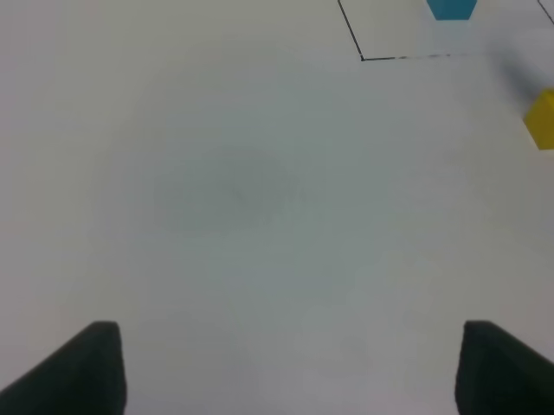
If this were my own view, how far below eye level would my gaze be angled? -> 56 deg
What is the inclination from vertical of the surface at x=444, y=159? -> 90 deg
